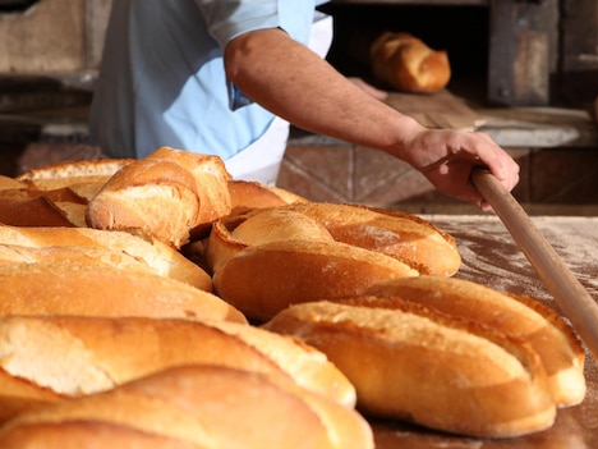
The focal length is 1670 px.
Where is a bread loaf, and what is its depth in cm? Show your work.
Position in the image: (424, 367)
Endpoints: (279, 314), (555, 416)
Size in the image = sqrt((555 - 279)**2 + (416 - 314)**2) = 294 px
Real size ~ 27.7 cm
Distance from the camera = focal length * real size / size in the image = 1670 * 27.7 / 294 = 157.3 cm
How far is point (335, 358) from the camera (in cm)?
158.6
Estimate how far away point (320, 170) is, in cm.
334.3
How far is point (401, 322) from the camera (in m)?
1.595
